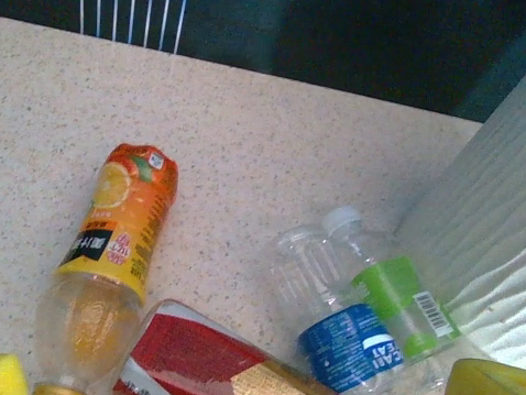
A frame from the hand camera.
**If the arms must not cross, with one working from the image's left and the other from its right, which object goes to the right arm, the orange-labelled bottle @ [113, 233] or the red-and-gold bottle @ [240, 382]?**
the red-and-gold bottle

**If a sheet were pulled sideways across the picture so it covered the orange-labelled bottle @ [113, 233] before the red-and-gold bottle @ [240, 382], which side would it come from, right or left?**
left

